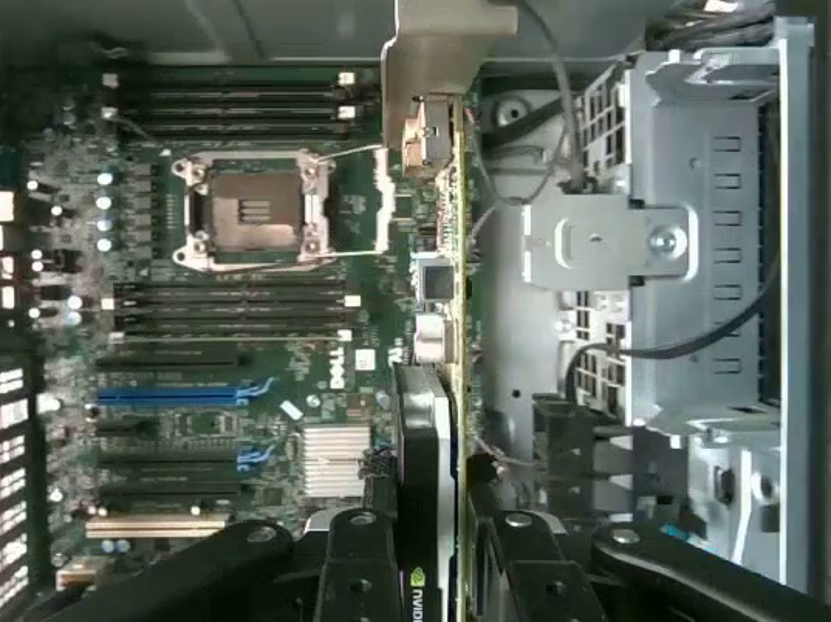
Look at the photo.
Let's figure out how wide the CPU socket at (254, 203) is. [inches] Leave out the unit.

3.4

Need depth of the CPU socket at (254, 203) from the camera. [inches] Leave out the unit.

15.0

